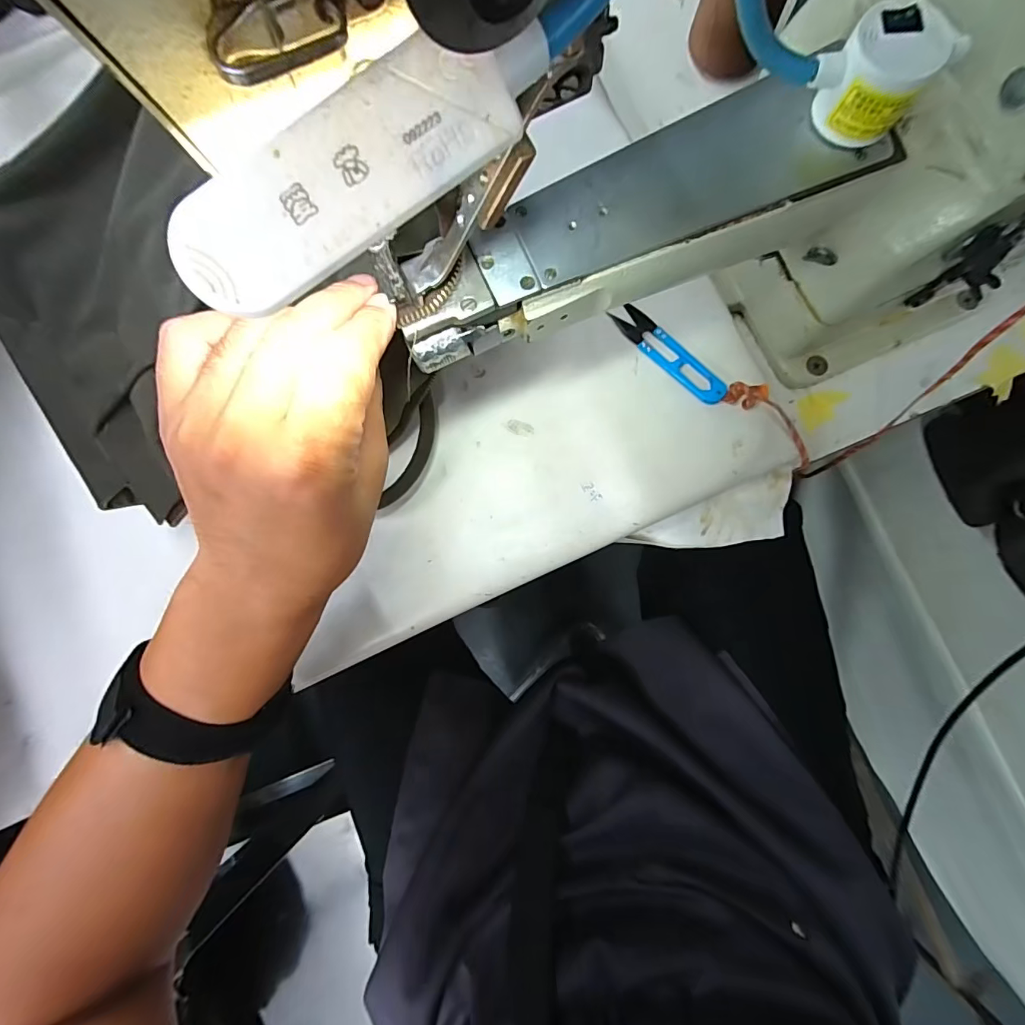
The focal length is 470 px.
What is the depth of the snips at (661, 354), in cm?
33.4
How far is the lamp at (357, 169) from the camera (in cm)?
9.9
